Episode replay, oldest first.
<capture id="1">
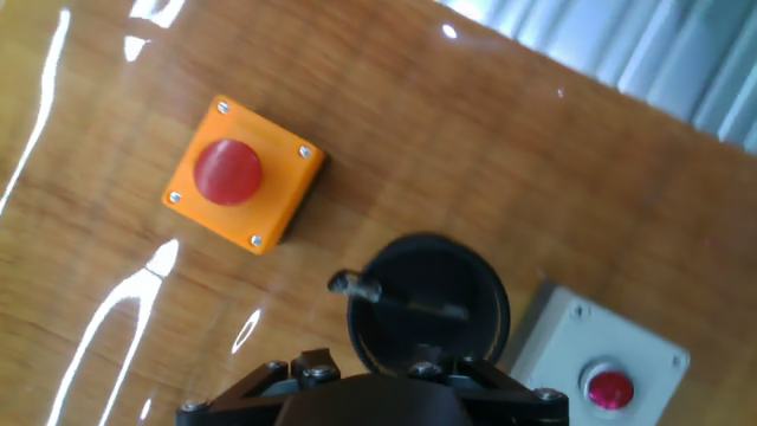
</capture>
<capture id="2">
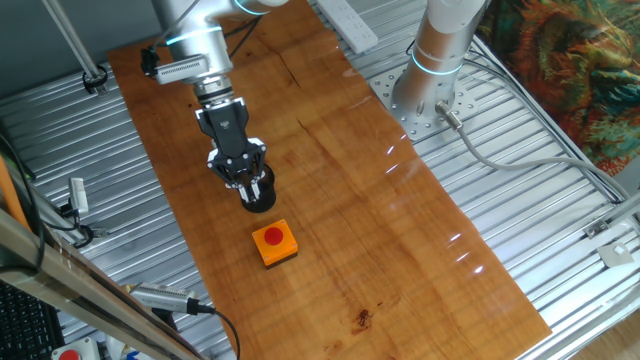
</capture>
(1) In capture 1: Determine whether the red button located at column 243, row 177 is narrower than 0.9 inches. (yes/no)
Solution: no
